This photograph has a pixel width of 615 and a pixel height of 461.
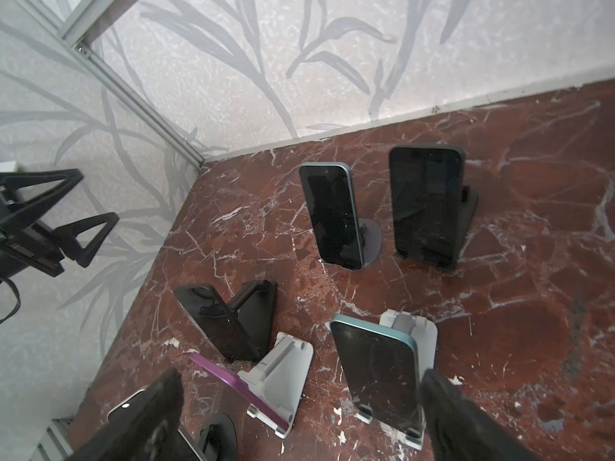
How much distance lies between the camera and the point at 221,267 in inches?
21.51

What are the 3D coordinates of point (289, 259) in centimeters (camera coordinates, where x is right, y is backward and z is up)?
(-3.5, -47.2, -4.9)

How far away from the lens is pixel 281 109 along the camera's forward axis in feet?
2.001

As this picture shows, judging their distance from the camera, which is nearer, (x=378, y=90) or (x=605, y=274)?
(x=605, y=274)

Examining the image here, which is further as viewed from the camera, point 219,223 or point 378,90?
point 219,223

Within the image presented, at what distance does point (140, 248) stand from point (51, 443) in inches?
17.43

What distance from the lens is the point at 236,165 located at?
71.3 centimetres

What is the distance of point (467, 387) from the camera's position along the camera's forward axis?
0.278 m

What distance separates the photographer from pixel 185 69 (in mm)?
589

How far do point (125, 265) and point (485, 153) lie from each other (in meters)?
0.849

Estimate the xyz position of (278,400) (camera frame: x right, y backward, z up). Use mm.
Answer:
(-40, -340, -210)

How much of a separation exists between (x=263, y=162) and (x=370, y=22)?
1.150 feet

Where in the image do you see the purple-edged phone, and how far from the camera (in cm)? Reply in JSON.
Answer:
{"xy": [233, 379], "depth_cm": 24.0}

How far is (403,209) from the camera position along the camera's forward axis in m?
0.313

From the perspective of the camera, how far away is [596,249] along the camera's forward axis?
0.283 meters

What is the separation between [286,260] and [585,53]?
52.1 cm

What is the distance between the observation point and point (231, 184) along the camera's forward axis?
0.682 metres

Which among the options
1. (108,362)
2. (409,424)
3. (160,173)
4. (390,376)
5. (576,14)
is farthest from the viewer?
(160,173)
